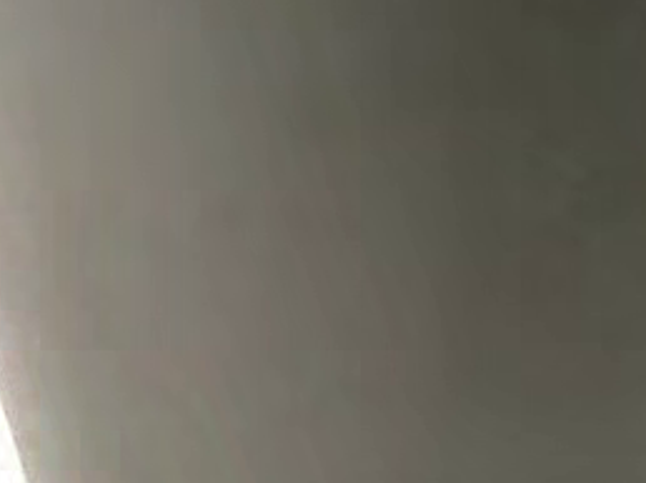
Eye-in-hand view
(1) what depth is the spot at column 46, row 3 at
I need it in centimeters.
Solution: Maybe 3.6 cm.
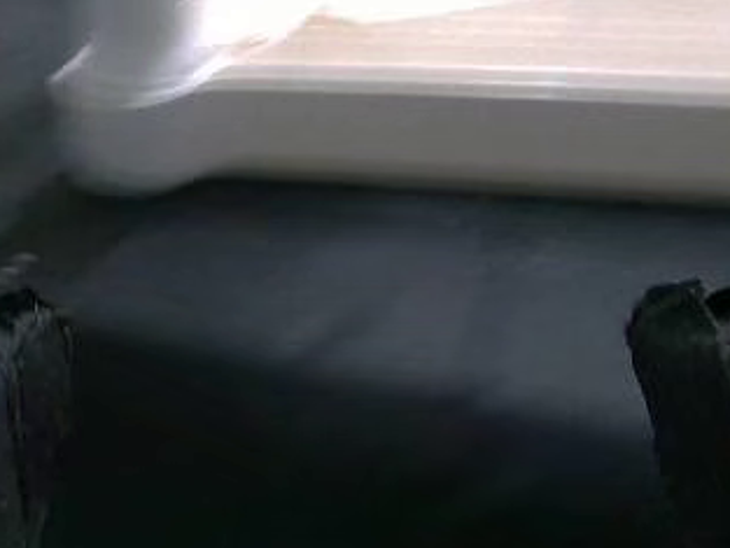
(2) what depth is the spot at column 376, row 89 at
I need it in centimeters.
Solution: Maybe 26.0 cm.
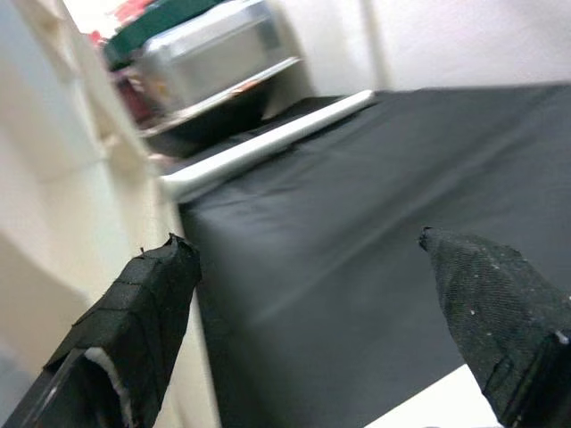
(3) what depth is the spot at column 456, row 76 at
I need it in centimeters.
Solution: Maybe 55.3 cm.
